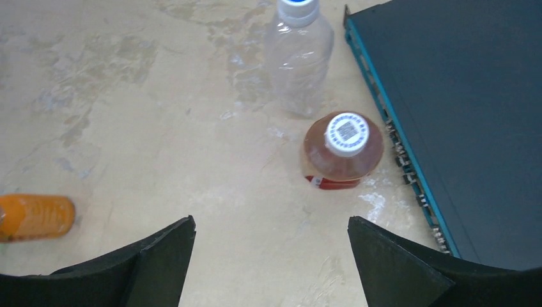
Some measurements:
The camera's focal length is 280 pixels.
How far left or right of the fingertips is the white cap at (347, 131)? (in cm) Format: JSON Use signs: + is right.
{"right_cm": 5.4}
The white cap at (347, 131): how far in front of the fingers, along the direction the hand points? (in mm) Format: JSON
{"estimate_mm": 73}
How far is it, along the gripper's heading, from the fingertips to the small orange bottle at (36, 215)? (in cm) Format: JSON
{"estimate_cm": 13.2}
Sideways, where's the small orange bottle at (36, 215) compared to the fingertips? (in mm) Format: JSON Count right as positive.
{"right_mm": -306}
